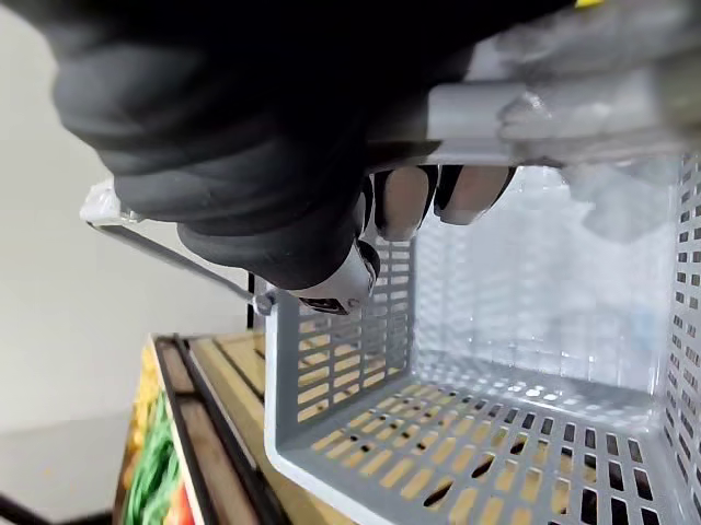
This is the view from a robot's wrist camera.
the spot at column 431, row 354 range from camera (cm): 38.2
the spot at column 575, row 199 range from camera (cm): 27.9
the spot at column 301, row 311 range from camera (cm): 27.9
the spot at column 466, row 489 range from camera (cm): 22.4
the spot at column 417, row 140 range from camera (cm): 6.8
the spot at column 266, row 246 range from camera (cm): 6.8
